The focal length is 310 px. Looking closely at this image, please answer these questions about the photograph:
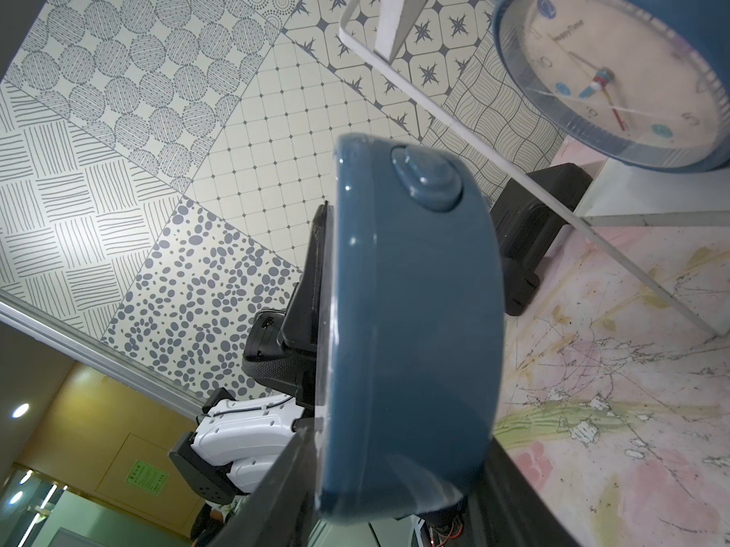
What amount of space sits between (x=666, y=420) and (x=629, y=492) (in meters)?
0.06

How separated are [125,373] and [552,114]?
2.603ft

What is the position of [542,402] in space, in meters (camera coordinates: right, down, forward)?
(0.210, 0.142, 0.350)

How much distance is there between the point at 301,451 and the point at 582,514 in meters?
0.31

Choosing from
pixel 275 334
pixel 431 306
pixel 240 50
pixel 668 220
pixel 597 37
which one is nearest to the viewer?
pixel 431 306

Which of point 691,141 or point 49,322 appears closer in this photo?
point 691,141

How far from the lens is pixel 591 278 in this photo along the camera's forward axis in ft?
1.22

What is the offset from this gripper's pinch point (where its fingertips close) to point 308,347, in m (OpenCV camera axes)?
(-0.042, -0.006, 0.100)

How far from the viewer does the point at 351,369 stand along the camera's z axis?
6.4 centimetres

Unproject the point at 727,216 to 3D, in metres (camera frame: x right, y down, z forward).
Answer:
(0.159, -0.023, 0.121)

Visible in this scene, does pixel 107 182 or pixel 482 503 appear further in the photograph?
pixel 107 182

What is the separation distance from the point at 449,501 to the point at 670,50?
0.15 m

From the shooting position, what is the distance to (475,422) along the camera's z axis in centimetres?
6.9

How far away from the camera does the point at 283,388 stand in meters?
0.29

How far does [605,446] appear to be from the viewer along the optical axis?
0.27 metres

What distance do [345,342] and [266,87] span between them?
670mm

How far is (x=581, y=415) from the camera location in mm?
299

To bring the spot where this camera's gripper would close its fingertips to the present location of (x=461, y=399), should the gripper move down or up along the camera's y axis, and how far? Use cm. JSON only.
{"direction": "up", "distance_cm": 2.3}

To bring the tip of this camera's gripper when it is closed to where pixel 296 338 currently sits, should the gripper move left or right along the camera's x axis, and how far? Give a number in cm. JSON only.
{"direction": "left", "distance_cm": 4.9}

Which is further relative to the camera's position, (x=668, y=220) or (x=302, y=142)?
(x=302, y=142)

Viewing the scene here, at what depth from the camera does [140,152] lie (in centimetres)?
60.4

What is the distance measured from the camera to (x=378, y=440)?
6.7 centimetres

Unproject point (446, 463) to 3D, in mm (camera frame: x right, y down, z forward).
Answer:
(19, 41, 71)

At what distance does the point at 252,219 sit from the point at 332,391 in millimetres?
618

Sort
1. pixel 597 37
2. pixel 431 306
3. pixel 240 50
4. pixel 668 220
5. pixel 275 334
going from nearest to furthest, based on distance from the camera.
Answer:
1. pixel 431 306
2. pixel 597 37
3. pixel 668 220
4. pixel 275 334
5. pixel 240 50

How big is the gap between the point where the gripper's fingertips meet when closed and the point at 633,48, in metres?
0.17

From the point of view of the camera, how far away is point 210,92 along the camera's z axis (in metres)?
0.60
